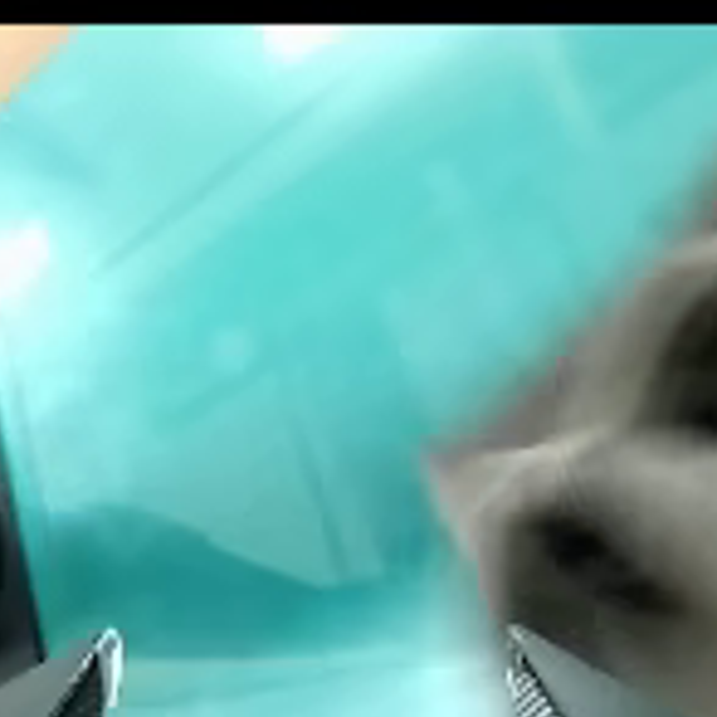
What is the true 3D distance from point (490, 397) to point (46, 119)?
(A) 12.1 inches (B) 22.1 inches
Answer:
A
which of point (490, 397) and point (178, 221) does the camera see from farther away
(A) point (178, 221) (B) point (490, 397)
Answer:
A
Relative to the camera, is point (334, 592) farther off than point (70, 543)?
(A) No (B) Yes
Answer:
A
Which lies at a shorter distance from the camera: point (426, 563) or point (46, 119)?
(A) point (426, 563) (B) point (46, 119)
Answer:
A
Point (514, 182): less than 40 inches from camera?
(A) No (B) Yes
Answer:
B
